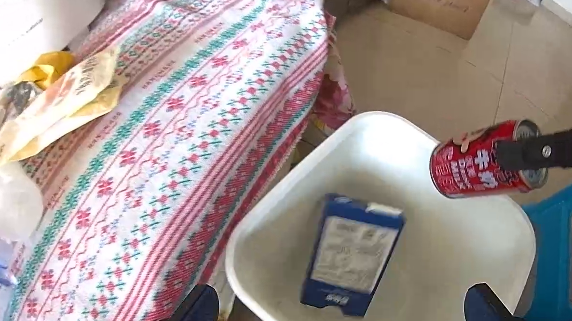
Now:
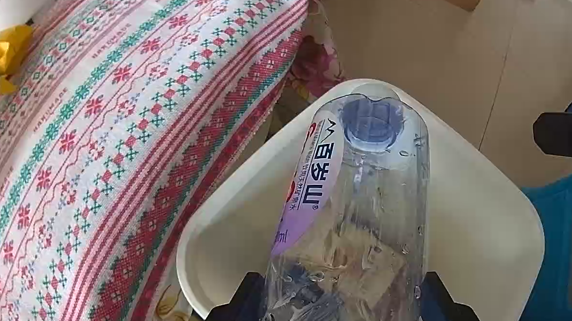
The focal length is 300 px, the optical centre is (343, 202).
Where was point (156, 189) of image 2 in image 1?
[216, 197]
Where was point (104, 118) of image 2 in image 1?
[164, 139]
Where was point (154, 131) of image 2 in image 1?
[214, 150]
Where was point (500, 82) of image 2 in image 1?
[498, 106]
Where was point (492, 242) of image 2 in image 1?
[490, 246]
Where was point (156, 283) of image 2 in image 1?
[208, 276]
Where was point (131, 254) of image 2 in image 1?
[193, 248]
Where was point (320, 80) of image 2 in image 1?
[335, 113]
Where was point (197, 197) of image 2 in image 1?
[244, 207]
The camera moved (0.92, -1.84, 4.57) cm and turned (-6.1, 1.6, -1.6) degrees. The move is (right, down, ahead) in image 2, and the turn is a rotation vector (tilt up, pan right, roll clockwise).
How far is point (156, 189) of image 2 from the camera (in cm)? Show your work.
Match in image 1: (216, 197)
Lens distortion: too large to triangulate
Depth ≈ 13.4 cm
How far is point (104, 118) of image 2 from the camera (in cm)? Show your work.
Match in image 1: (164, 139)
Lens distortion: too large to triangulate
Depth ≈ 13.1 cm
